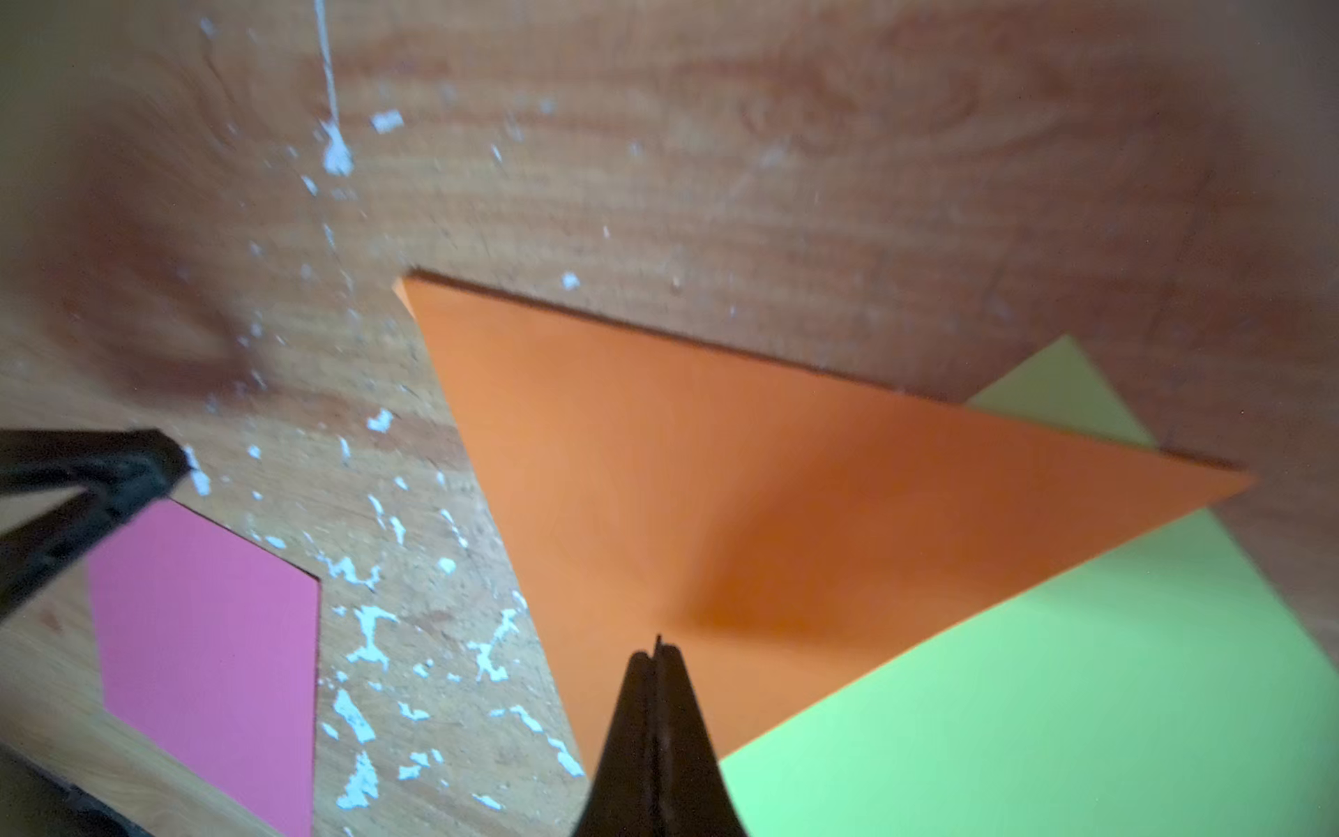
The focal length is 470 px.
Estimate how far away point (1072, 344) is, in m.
0.098
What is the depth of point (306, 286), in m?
0.157
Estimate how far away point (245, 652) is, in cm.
20.8
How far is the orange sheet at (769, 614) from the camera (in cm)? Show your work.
Real size ≈ 10.7 cm
Edges: (737, 747), (827, 376)
Size in pixels = sqrt((827 - 737)^2 + (747 - 376)^2) = 382 px
Depth = focal length * real size / size in pixels = 470 * 10.7 / 382 = 13.2 cm
